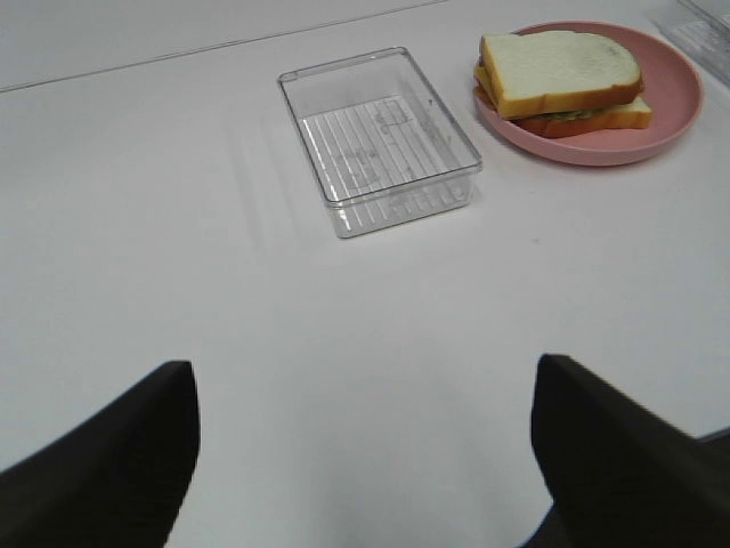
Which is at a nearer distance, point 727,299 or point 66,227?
point 727,299

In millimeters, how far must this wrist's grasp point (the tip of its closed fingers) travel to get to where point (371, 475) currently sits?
250

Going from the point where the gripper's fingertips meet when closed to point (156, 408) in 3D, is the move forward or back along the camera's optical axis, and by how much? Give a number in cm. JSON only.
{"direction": "back", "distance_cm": 2.3}

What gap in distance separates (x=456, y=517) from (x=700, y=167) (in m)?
0.378

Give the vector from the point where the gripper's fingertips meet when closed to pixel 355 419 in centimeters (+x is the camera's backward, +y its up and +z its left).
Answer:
(-24.9, -8.0, 0.5)

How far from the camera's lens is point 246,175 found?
1.738 ft

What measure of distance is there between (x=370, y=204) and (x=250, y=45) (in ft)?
1.107

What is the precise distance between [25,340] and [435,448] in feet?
1.016

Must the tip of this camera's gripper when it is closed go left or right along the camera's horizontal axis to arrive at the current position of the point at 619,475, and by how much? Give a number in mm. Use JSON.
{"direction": "right", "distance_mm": 39}

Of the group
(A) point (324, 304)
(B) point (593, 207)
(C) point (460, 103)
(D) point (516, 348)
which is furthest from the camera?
(C) point (460, 103)

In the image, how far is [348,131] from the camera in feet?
1.849

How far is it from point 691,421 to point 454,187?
23.5cm

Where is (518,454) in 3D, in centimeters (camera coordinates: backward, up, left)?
(-35.0, -12.7, -9.6)

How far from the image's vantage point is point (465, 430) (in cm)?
36.2

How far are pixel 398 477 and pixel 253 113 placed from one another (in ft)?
1.304

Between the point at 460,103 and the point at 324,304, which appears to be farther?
the point at 460,103

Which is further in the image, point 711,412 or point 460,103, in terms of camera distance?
point 460,103

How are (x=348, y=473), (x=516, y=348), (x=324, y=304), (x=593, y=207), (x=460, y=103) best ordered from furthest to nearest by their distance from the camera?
1. (x=460, y=103)
2. (x=593, y=207)
3. (x=324, y=304)
4. (x=516, y=348)
5. (x=348, y=473)

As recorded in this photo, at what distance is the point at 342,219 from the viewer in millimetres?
461

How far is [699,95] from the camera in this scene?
0.519 meters

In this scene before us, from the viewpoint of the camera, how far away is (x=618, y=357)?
39.0 centimetres

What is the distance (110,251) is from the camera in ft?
1.563

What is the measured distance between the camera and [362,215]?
46.0 centimetres

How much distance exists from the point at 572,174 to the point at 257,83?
0.346 metres

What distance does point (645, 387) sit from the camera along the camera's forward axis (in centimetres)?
37.5

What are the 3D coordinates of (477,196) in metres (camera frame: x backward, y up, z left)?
(-0.497, 0.046, -0.101)

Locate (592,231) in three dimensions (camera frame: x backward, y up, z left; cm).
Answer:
(-46.4, 1.4, -18.8)
